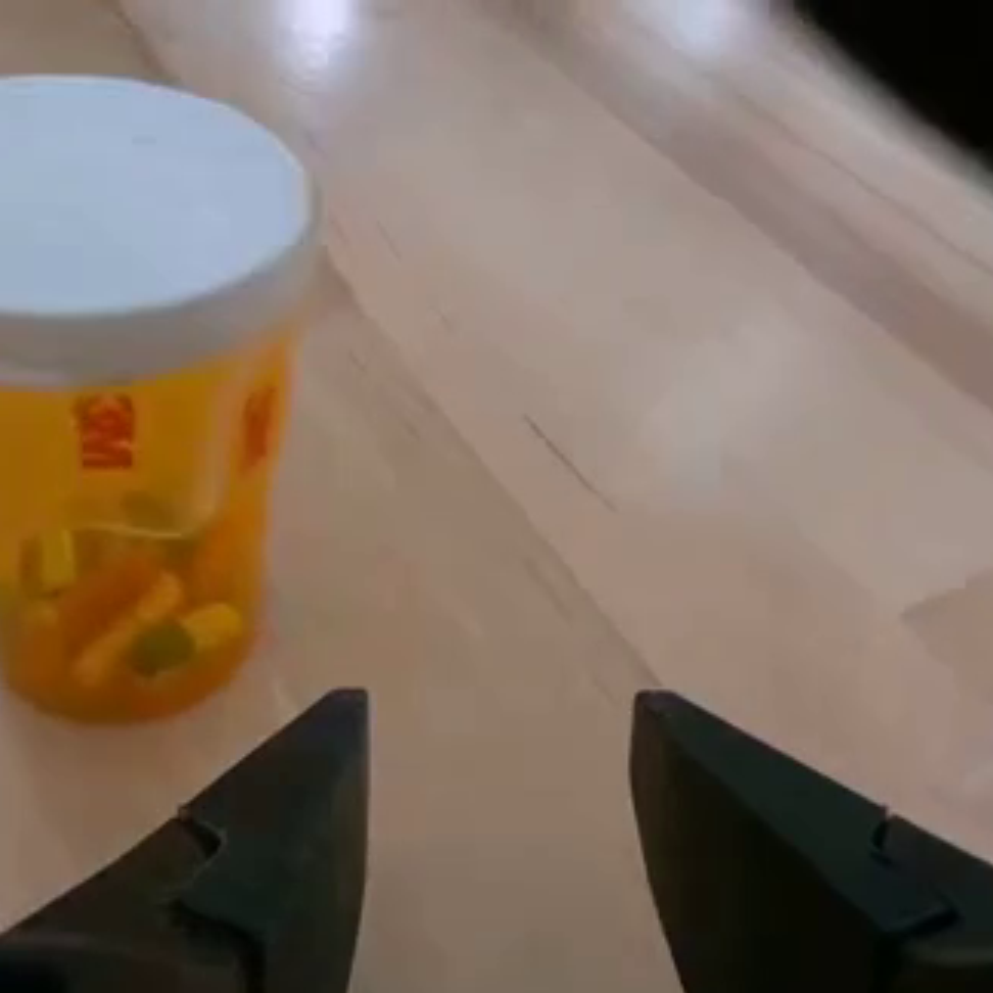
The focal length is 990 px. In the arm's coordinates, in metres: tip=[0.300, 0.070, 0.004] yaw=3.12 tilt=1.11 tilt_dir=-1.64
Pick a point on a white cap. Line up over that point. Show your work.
White cap: pixel (68, 216)
Going straight down, the gripper lands at: (487, 810)
Offset right in the picture ≈ -0.045 m
Offset up in the picture ≈ 0.017 m
Picture right, in the arm's axes = (cos(yaw), sin(yaw)) = (cos(3.12), sin(3.12)) = (-1.000, 0.022)
Picture up, in the arm's axes = (-sin(yaw), cos(yaw)) = (-0.022, -1.000)
Move = offset right × picture right + offset up × picture up = -0.045 × (-1.000, 0.022) + 0.017 × (-0.022, -1.000) = (0.045, -0.018) m
Target = tip + move = (0.300, 0.070) + (0.045, -0.018) = (0.345, 0.052) m
Length of the move = √(0.045² + (-0.018)²) = 0.048 m
Lined up before moving (within 0.02 m)? 0.048 ≥ 0.02, so no
